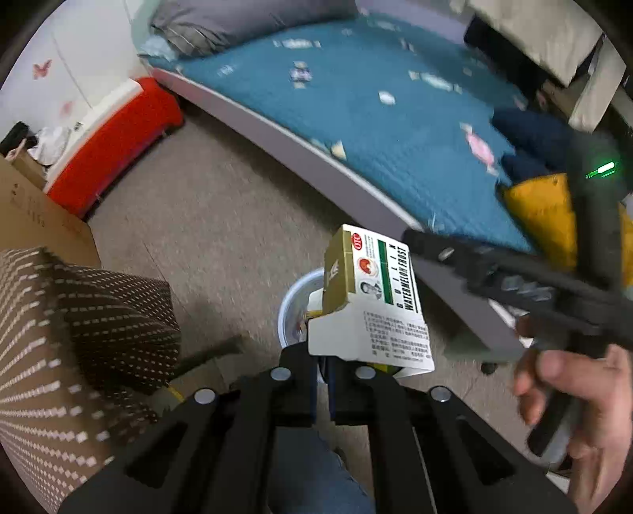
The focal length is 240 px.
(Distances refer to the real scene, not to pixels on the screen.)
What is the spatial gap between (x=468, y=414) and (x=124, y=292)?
39.8cm

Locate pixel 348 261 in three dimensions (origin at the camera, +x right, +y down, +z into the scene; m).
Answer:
(0.015, -0.001, 0.117)

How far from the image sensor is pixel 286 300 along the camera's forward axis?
50.2cm

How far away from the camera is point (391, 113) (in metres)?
0.456

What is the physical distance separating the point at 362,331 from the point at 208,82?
829 mm

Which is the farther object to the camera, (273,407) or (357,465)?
(357,465)

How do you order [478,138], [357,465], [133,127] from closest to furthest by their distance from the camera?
[478,138] → [357,465] → [133,127]

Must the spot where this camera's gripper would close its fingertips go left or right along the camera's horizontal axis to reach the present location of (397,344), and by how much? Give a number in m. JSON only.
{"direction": "right", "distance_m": 0.034}

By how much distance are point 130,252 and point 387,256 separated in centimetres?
109.1

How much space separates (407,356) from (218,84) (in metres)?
0.788

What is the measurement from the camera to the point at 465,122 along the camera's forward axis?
461 millimetres

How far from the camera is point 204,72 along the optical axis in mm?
557

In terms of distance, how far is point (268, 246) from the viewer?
2.695 ft

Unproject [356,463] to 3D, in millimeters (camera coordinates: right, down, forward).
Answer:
(127, 667, 600)

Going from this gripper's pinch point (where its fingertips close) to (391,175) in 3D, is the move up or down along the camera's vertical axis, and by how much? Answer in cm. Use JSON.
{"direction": "up", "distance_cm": 19.2}

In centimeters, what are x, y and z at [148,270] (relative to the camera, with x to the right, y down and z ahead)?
(-67.5, 2.8, 79.3)

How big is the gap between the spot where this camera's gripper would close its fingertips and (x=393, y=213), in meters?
0.339

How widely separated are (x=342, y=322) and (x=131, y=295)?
0.351 m

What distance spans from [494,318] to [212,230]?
90.1cm

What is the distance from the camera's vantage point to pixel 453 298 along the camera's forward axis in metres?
0.451

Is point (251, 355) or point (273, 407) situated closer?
point (273, 407)

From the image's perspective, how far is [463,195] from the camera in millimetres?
384

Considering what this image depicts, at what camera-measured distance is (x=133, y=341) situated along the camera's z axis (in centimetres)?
21.0

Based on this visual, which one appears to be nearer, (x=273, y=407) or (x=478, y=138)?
(x=273, y=407)

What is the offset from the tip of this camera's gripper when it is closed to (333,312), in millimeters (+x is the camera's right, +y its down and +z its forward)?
(7, -13, -22)

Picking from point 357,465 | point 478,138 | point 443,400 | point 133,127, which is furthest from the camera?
point 133,127

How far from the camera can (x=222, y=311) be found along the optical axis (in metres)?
0.754
